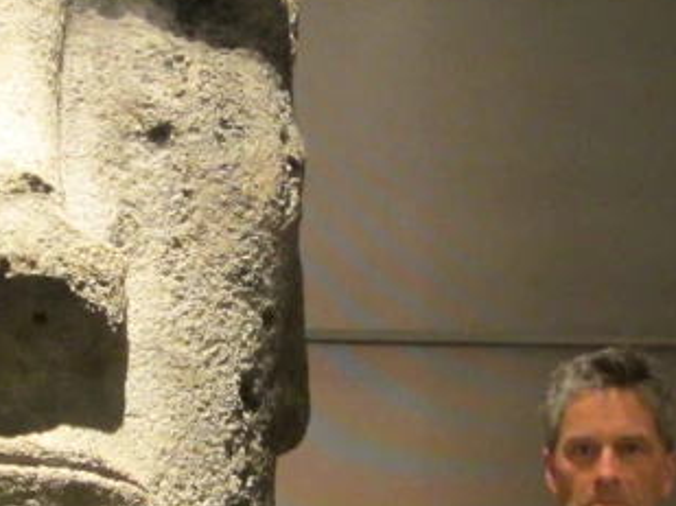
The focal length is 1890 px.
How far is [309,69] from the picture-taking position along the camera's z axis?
300 cm

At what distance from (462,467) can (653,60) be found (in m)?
0.74

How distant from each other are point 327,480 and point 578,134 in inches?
27.3

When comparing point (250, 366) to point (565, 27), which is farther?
point (565, 27)

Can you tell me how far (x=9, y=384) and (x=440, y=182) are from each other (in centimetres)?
147

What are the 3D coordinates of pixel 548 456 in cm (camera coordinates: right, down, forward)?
(22, 22, 203)

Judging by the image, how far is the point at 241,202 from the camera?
1.90 meters

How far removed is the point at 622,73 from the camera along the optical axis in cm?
312

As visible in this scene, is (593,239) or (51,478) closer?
(51,478)

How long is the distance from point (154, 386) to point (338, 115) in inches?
52.6

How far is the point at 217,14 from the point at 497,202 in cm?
111

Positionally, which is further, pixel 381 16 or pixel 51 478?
pixel 381 16

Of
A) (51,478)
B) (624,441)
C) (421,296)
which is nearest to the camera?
(51,478)

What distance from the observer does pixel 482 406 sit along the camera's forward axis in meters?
2.97

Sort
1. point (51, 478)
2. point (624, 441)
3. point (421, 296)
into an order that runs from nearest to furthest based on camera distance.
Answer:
point (51, 478), point (624, 441), point (421, 296)

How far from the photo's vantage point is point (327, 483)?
2924 mm

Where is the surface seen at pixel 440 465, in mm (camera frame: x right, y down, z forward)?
(160, 331, 2950)

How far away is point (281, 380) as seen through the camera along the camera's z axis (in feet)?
6.82

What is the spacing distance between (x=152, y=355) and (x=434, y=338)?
1.28 metres

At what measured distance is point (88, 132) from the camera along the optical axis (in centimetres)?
184

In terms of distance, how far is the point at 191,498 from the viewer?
170 centimetres

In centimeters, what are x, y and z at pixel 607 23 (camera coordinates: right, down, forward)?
(44, -37, 312)

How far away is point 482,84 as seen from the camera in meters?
3.05
